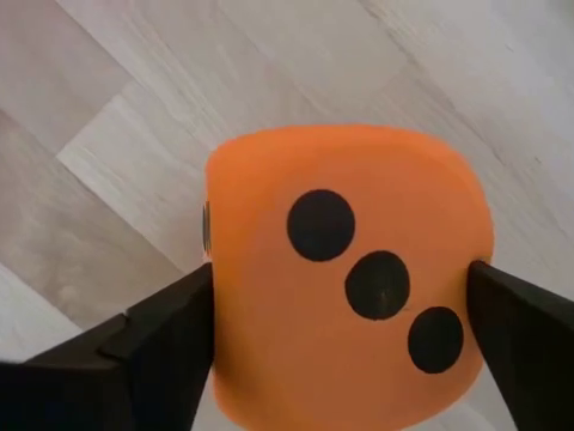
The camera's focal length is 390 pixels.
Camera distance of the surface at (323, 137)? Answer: 3.8 inches
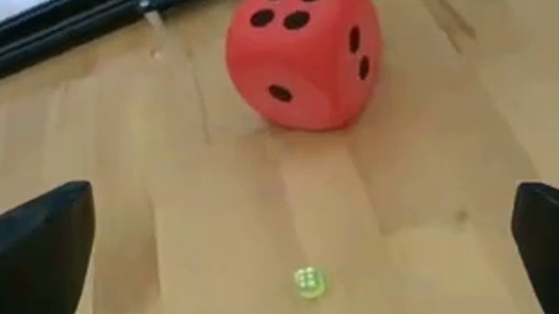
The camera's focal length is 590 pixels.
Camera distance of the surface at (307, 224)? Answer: 15.4 inches
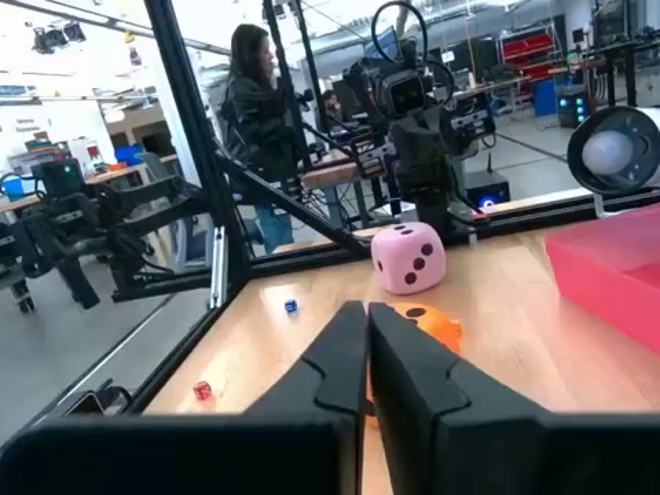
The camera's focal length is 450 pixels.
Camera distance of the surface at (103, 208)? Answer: 32.1 inches
